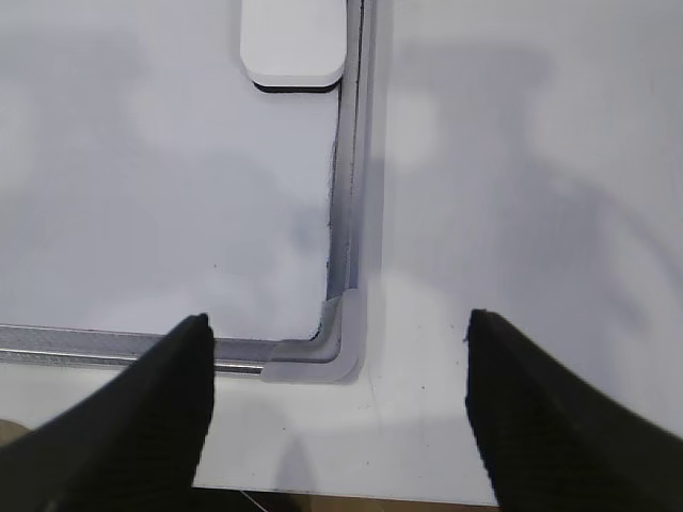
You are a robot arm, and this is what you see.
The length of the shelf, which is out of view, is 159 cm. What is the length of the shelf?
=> 159 cm
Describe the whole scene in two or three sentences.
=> A white board with a silver frame and grey plastic corner lies on a white surface. A white block with rounded corners and a dark underside rests on the board near the top of the view. Two dark gripper fingers reach in from the lower left and lower right, and soft shadows fall across the surface.
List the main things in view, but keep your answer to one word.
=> Whiteboard
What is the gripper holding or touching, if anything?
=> Nothing between its fingers
Range to point 645,335? Answer in cm. Roughly is fine.
=> Relative to the camera, point 645,335 sits at a depth of 28 centimeters.
